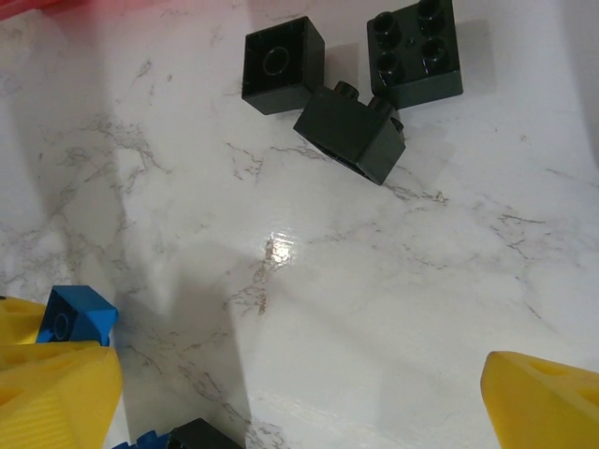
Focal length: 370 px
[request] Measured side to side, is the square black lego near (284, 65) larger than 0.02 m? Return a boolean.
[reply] true
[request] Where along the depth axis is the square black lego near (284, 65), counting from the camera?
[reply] approx. 0.158 m
